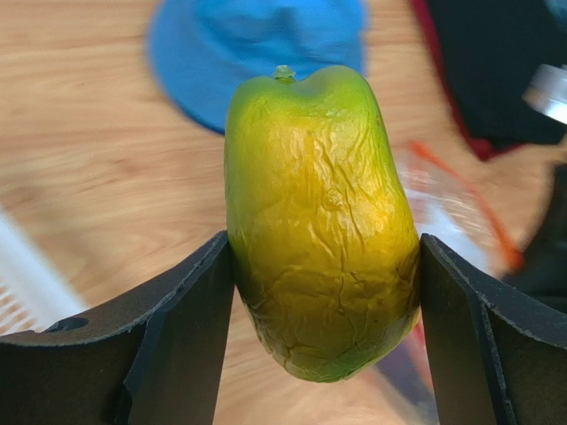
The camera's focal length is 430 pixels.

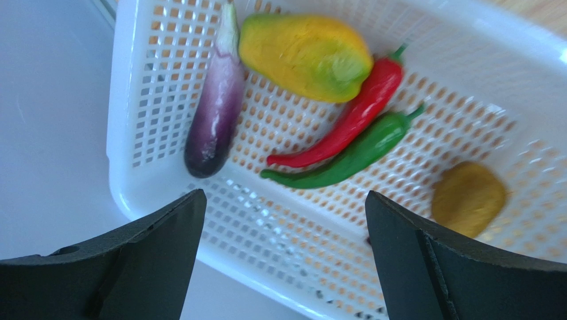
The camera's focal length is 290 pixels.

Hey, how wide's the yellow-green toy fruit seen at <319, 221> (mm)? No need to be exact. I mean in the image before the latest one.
Approximately 55 millimetres
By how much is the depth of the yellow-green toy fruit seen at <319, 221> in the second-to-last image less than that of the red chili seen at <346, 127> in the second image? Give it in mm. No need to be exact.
134 millimetres
